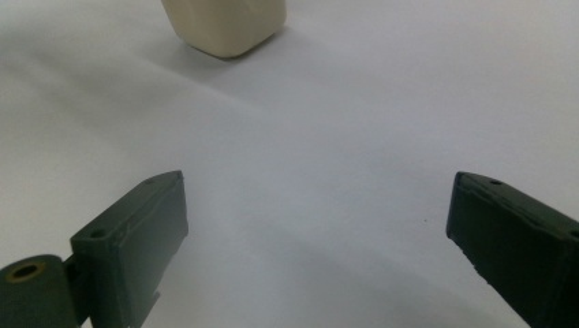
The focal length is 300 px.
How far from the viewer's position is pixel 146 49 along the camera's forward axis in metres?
0.27

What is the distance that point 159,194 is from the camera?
7.8 centimetres

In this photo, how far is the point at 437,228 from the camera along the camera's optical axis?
0.13 m

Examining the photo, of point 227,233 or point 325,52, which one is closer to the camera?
point 227,233

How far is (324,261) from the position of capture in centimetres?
13.0

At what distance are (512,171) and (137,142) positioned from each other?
0.21 metres

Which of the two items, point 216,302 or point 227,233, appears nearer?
point 216,302

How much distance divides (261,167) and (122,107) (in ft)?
0.41

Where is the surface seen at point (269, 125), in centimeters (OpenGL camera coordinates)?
(-1.2, 2.4, -18.8)

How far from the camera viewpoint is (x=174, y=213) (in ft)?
0.28

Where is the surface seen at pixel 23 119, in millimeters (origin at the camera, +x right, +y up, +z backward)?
(-196, 33, -218)

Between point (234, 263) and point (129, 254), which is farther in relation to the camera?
point (234, 263)

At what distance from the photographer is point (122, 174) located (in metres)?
0.17

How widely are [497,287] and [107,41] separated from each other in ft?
1.14

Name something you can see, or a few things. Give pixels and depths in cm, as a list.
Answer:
- cup [227,22]: 21.1 cm

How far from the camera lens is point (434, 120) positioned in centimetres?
17.6

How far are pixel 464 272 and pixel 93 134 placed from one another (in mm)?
229

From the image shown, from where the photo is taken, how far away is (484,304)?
0.372 ft
